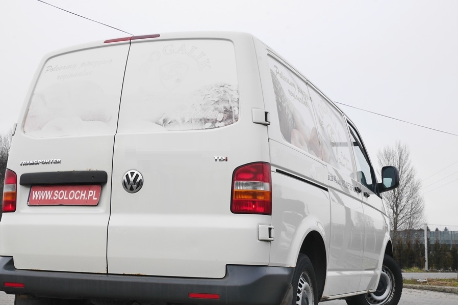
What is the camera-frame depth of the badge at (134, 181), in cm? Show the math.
Edges: (132, 169), (132, 193)
True size across the view ≈ 13.4 cm
Size in the image = 193 - 169 = 24 px
Focal length ≈ 720 px
Depth = focal length · true size / size in the image = 720 · 13.4 / 24 = 402.0 cm
